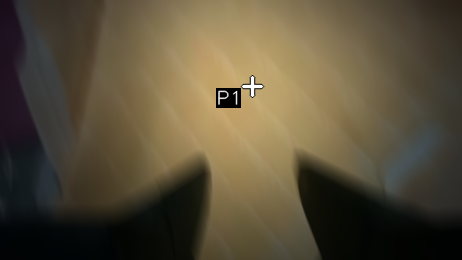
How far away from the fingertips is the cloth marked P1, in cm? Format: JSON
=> {"estimate_cm": 10.6}
